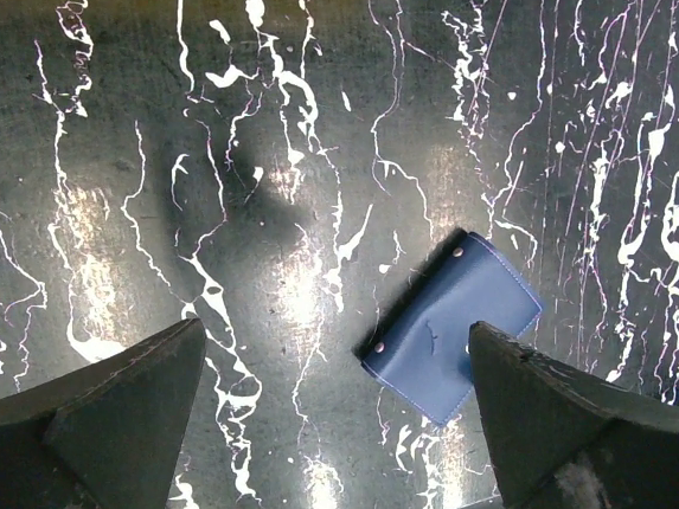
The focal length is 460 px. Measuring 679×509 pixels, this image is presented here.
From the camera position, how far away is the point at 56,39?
200 millimetres

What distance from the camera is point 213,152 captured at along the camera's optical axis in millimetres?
230

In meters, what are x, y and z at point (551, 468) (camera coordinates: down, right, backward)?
(0.042, 0.042, -0.089)

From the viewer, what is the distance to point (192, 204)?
0.232 metres

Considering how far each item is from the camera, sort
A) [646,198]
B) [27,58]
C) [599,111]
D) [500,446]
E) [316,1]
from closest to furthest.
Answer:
[500,446], [27,58], [316,1], [599,111], [646,198]

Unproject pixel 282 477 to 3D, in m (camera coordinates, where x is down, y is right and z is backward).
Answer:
(0.140, -0.036, -0.285)

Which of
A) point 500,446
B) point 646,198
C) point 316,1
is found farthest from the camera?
point 646,198

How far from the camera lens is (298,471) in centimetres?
28.7

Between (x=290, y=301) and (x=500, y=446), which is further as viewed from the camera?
(x=290, y=301)

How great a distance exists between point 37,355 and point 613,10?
375 millimetres

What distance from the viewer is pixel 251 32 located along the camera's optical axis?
223 millimetres

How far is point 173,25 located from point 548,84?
211 mm

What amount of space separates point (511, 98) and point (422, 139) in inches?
2.41

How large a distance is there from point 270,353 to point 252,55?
158 mm

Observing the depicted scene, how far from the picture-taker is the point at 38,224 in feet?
0.699

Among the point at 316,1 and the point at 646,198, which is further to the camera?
the point at 646,198

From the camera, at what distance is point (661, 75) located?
0.989ft

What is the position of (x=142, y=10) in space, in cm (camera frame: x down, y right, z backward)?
(-10.9, -8.8, -20.7)

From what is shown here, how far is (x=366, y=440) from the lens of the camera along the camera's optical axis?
297 millimetres

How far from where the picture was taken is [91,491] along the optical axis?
8.0cm

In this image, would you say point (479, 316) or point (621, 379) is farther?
point (621, 379)

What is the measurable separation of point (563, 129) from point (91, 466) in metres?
0.300

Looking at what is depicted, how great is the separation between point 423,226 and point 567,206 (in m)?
0.105
